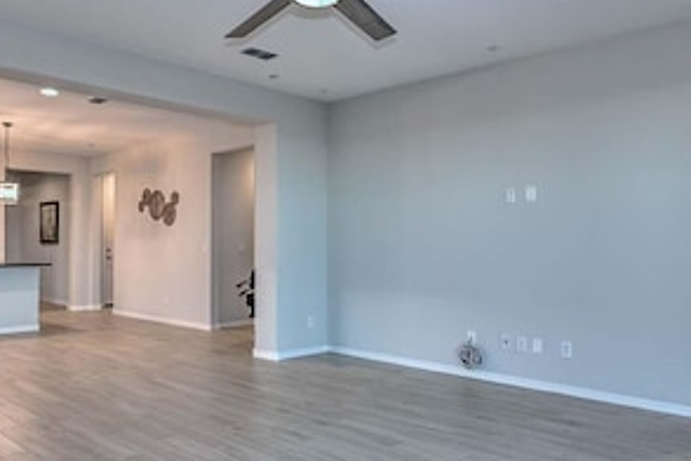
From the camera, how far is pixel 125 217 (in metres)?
9.53

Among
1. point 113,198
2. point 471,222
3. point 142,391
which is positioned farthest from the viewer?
point 113,198

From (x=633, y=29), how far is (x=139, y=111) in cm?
499

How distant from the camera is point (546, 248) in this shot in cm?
525

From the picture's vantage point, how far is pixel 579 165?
5.10 meters

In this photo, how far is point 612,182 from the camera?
495 centimetres

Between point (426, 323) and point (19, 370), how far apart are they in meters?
3.85

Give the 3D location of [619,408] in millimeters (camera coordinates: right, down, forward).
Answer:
(1952, 1307, 4722)

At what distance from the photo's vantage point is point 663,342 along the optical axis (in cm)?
469

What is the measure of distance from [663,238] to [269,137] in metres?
3.62

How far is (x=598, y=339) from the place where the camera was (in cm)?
498

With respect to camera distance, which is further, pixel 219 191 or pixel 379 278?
pixel 219 191

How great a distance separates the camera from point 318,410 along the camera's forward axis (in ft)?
14.2

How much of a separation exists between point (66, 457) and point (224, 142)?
534 cm

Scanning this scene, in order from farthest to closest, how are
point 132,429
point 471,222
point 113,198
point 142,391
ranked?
point 113,198 > point 471,222 > point 142,391 > point 132,429

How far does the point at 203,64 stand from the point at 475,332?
3384 mm

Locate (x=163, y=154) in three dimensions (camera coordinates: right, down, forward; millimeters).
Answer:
(-2816, -1150, 8915)

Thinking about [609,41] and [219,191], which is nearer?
[609,41]

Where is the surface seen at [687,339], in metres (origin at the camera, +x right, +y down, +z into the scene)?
(2.34, 0.77, 4.59)

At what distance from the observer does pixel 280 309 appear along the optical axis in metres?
6.22

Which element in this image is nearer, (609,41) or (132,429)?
(132,429)

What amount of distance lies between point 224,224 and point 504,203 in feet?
13.9

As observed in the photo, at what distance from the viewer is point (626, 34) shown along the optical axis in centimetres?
487
